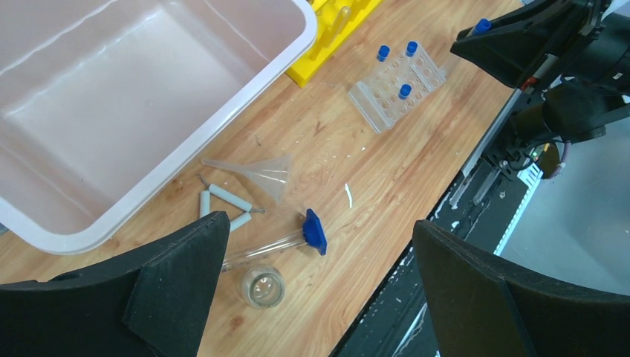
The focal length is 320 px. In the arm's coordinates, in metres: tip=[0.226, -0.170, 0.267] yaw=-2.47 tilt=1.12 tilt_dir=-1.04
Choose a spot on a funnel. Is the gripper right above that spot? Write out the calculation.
Funnel: pixel (267, 171)
Spot straight below the gripper: (259, 241)
Offset right in the picture ≈ 0.005 m
Offset up in the picture ≈ 0.088 m
Picture right, in the arm's axes = (cos(yaw), sin(yaw)) = (cos(-2.47), sin(-2.47)) = (-0.783, -0.622)
Picture up, in the arm's axes = (-sin(yaw), cos(yaw)) = (0.622, -0.783)
Move = offset right × picture right + offset up × picture up = 0.005 × (-0.783, -0.622) + 0.088 × (0.622, -0.783) = (0.051, -0.072) m
Target = tip + move = (0.226, -0.170) + (0.051, -0.072) = (0.277, -0.242) m
Length of the move = √(0.051² + (-0.072)²) = 0.088 m
Lined up (within 0.02 m)? 0.088 ≥ 0.02, so no
